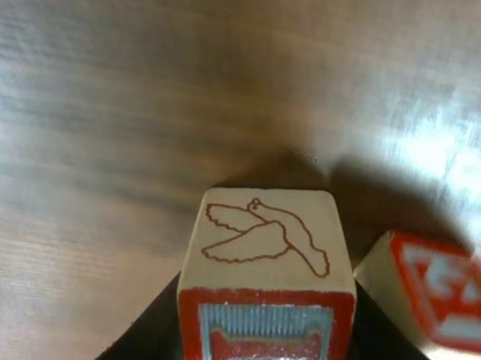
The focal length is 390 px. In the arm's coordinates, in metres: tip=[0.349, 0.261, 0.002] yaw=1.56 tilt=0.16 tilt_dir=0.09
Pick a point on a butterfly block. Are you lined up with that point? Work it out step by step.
Butterfly block: at (267, 286)
Where the gripper would land: (261, 254)
Error right in the image ≈ 0.001 m
Error up in the image ≈ 0.024 m, after correcting for the viewing angle (in raw pixels, the point is below the landing spot)
Image right, in the arm's axes = (cos(yaw), sin(yaw)) = (cos(1.56), sin(1.56)) = (0.011, 1.000)
Image up, in the arm's axes = (-sin(yaw), cos(yaw)) = (-1.000, 0.011)
Move = error right × image right + error up × image up = 0.001 × (0.011, 1.000) + 0.024 × (-1.000, 0.011) = (-0.024, 0.001) m
Target = tip + move = (0.349, 0.261) + (-0.024, 0.001) = (0.325, 0.262) m
Distance to move = √((-0.024)² + 0.001²) = 0.024 m
Lined up (within 0.02 m)? 0.024 ≥ 0.02, so no
